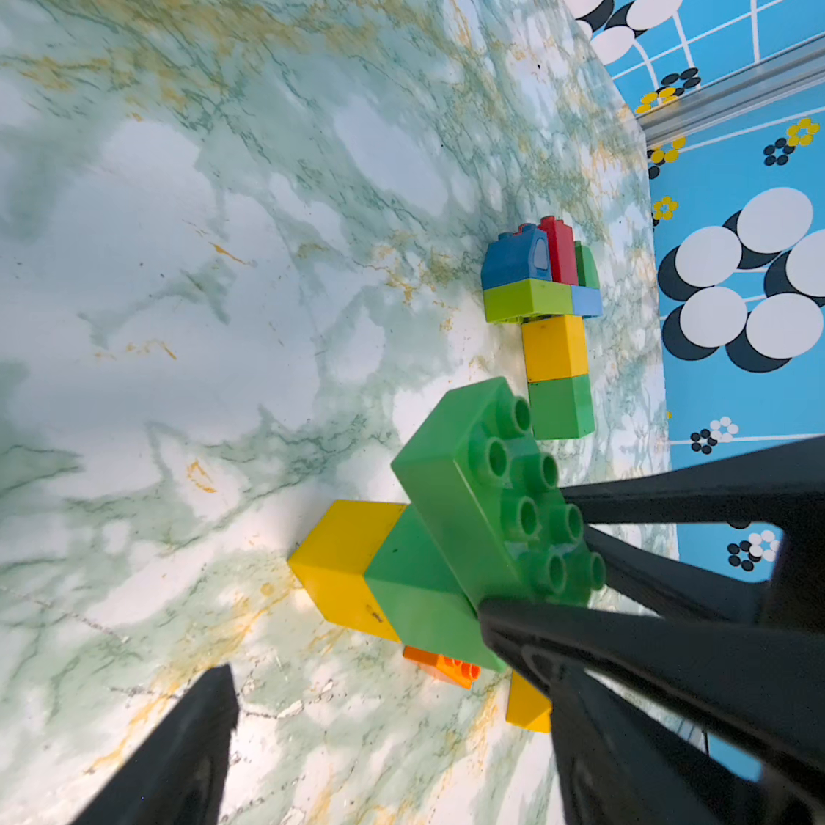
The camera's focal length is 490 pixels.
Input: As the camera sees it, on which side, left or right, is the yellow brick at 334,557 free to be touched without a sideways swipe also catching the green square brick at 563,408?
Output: Left.
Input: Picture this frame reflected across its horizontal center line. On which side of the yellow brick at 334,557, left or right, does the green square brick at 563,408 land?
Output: Right.
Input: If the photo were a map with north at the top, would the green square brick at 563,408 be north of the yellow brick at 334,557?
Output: Yes.
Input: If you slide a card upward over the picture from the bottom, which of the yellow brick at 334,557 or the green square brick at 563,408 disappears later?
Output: The green square brick.
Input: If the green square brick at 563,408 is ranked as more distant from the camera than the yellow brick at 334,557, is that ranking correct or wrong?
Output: Correct.
